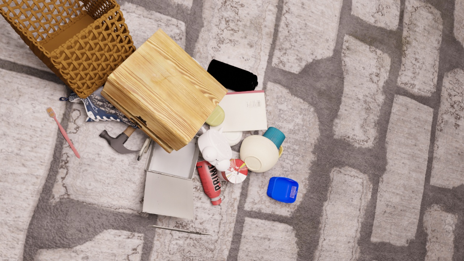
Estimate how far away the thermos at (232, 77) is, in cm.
124.5
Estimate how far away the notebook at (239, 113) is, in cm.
122.2
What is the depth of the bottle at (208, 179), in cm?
120.9
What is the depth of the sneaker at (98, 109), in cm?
106.1
